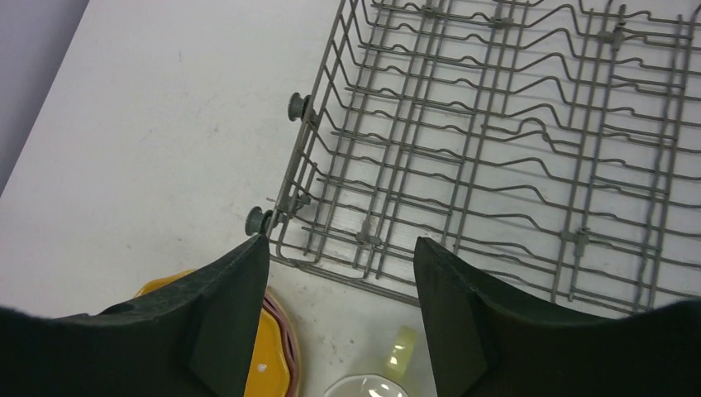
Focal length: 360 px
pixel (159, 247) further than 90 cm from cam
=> No
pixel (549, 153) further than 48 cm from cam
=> No
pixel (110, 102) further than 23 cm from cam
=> Yes
